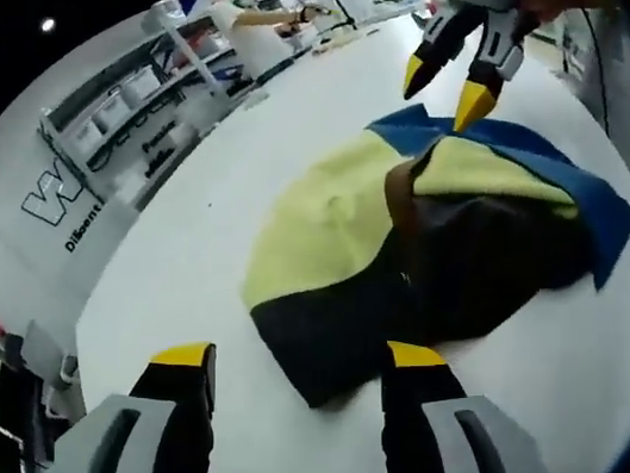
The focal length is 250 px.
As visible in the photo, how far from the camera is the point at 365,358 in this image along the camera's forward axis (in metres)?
0.127

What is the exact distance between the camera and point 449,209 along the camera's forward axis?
12.2 cm

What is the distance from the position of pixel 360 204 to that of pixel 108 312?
0.567 metres

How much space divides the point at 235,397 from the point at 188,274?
0.644ft

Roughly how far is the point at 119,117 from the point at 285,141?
1.963m

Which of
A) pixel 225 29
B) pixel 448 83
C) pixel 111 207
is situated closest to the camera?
pixel 448 83

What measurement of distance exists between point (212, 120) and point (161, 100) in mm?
962

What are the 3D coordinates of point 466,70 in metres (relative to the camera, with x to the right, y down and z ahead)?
(0.258, -0.273, 0.297)

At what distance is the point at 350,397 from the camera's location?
0.416 ft

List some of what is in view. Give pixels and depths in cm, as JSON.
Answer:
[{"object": "white worktop", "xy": [268, 129], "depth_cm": 53.1}]

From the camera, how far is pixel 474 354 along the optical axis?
0.352ft

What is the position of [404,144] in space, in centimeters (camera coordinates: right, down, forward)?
(8.7, -8.7, 22.1)

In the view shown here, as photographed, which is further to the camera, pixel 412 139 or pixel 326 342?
pixel 412 139

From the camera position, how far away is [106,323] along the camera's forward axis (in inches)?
14.81

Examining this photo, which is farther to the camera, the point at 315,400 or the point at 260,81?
the point at 260,81

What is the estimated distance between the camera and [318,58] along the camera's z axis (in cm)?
99.1

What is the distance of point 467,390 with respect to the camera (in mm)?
97

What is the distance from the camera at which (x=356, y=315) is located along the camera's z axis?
0.142 m
